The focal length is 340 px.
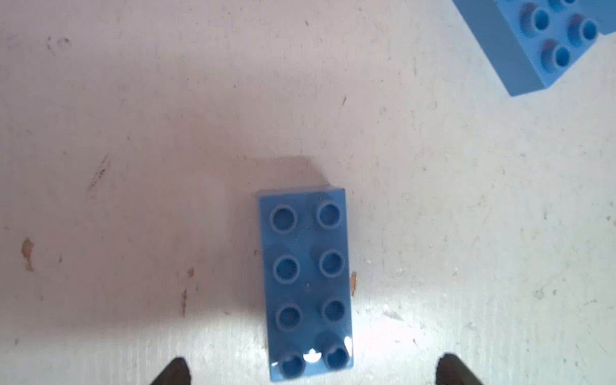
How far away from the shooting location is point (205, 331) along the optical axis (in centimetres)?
13.7

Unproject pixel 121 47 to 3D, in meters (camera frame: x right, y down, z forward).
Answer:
(-0.067, -0.049, 0.123)

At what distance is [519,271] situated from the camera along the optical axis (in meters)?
0.164

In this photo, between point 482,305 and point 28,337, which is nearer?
point 28,337

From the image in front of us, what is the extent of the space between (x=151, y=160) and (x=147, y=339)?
0.064 meters

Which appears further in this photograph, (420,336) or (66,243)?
(420,336)

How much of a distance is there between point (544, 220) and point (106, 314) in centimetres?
19.4

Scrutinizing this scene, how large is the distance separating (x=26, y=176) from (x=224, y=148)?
6.9cm

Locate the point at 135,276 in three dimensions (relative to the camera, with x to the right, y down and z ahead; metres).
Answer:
(-0.065, 0.030, 0.130)

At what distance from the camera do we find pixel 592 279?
0.568 feet

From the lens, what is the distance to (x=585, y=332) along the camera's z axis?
175 mm

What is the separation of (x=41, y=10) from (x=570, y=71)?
0.221 m

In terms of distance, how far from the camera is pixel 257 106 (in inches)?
5.28

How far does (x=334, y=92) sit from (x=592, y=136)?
0.429 feet

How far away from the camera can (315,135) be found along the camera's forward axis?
0.140 meters

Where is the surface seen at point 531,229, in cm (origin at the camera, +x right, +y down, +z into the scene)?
(10.6, 1.6, 16.3)

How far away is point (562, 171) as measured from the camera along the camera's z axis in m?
0.164

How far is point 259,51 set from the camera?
132 millimetres

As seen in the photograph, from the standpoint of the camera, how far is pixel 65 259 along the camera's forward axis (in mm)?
125

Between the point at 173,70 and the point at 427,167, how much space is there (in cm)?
11.0
